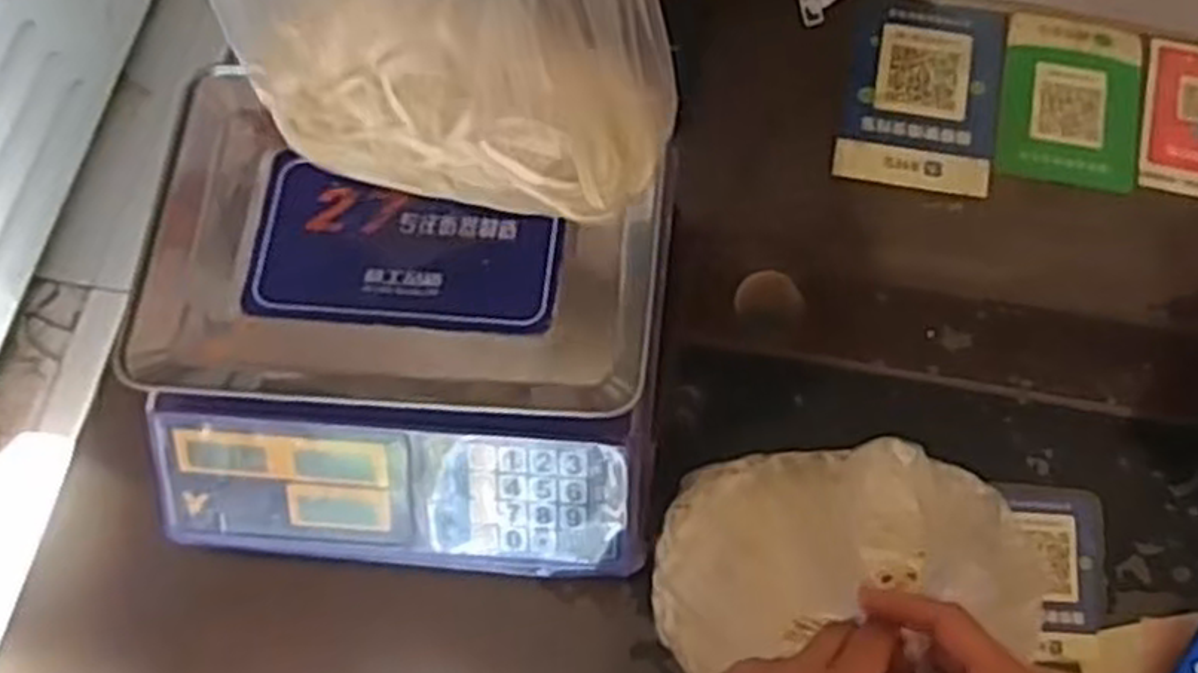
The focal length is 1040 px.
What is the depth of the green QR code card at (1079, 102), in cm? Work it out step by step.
Edges: (1071, 19), (1072, 187)
True size ≈ 13.9 cm
Apparent size = √((1072 − 1071)² + (187 − 19)²) = 168 px
Distance from the camera = focal length × true size ÷ apparent size = 1040 × 13.9 ÷ 168 = 86.0 cm
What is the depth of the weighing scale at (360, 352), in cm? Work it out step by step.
Edges: (123, 328), (661, 328)
True size ≈ 36.3 cm
Apparent size = 661 − 123 = 538 px
Distance from the camera = focal length × true size ÷ apparent size = 1040 × 36.3 ÷ 538 = 70.2 cm
